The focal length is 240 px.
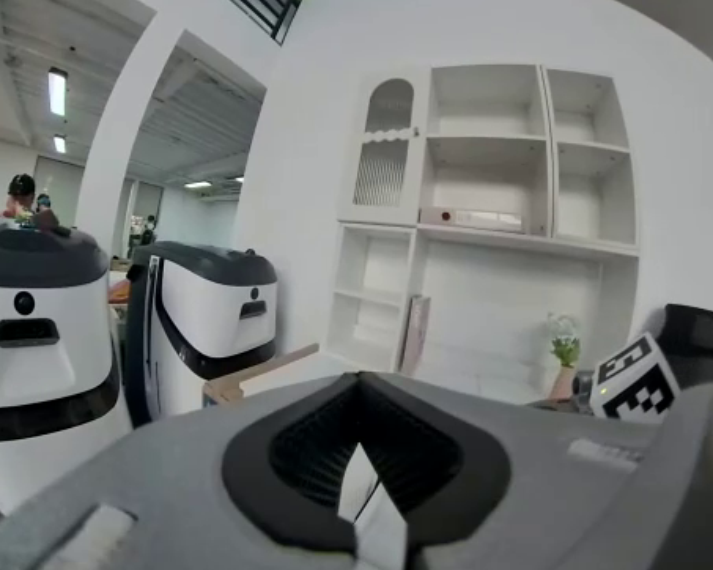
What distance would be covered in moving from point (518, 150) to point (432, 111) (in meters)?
0.351

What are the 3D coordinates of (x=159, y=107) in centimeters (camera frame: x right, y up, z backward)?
(-230.5, 195.3, -181.7)

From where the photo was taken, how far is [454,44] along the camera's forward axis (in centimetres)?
80.6

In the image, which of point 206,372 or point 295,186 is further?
point 295,186

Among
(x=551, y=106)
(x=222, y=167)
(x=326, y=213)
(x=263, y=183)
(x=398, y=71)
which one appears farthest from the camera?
(x=222, y=167)

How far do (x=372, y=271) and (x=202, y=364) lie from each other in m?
0.804

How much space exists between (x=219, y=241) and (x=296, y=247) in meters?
5.017

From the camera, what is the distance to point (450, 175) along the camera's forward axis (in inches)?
34.89

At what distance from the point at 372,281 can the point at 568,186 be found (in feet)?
3.014

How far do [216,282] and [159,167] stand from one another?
5.831 meters

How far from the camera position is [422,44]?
878mm

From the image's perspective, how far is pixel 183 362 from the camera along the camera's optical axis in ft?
2.592

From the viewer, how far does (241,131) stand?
2.564 metres

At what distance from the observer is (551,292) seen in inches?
29.22

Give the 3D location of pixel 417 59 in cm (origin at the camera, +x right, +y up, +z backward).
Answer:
(32.3, 118.0, -90.0)

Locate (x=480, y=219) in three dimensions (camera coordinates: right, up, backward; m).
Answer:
(0.371, 0.189, -0.638)

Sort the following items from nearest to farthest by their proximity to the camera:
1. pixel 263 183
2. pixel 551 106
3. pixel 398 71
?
pixel 551 106, pixel 398 71, pixel 263 183

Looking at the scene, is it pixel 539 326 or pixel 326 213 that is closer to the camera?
pixel 539 326

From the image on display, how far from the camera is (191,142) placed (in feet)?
9.737

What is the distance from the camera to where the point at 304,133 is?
48.89 inches

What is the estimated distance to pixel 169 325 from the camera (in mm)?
796

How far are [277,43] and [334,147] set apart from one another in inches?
53.56
